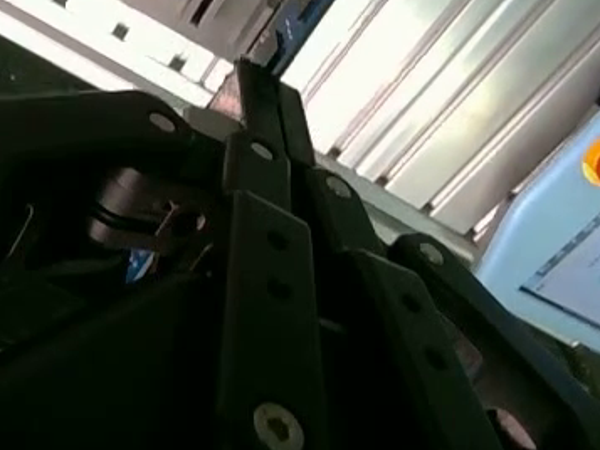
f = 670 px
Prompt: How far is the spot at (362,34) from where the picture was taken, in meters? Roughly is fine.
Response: 0.39 meters.

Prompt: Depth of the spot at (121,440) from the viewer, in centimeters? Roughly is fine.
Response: 7 centimeters.

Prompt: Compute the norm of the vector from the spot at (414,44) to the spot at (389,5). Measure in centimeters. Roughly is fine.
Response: 3 centimeters.

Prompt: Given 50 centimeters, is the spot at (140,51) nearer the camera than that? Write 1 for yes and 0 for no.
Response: 1

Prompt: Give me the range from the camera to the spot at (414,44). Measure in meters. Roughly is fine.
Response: 0.40 meters.

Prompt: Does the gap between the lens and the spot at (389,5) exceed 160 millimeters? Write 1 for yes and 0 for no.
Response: 1

